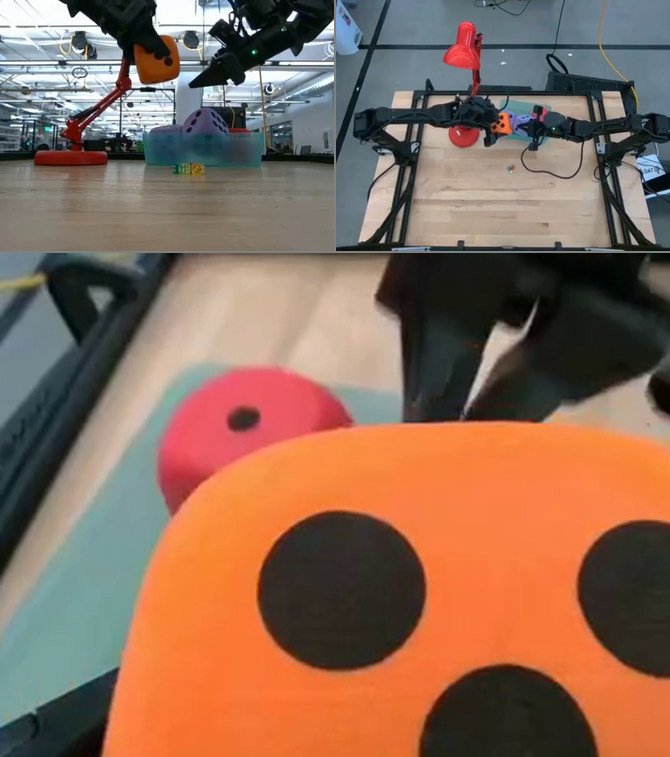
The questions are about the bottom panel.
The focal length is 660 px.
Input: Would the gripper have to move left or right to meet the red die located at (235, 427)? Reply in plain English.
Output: The side of the gripper that the red die located at (235, 427) is on is the left.
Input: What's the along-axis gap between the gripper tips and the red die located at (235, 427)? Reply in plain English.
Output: The red die located at (235, 427) lies ahead of the gripper tips, along the gripper axis, by 21.1 centimetres.
